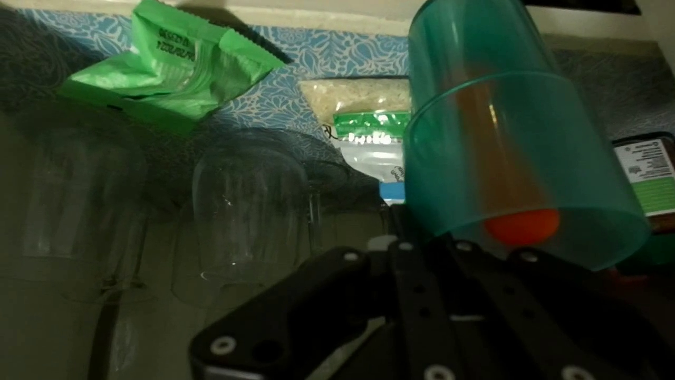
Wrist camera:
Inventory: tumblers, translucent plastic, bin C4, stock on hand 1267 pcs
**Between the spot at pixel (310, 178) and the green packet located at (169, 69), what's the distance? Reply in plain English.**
Somewhere around 21.2 cm.

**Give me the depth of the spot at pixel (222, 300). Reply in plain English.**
It's 38.6 cm away.

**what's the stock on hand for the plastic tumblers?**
Stock on hand is 1267 pcs.

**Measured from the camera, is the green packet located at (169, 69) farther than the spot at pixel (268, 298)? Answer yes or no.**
yes

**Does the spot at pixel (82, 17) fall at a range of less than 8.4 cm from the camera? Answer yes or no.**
no

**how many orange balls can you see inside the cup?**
Just one orange, round-looking thing.

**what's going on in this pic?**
A black gripper is at a tilted translucent teal cup with something orange in it, with clear glasses, a shiny green packet and a bag of pale grains on a shelf or in a drawer.

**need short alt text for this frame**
Gripper at a tilted teal cup

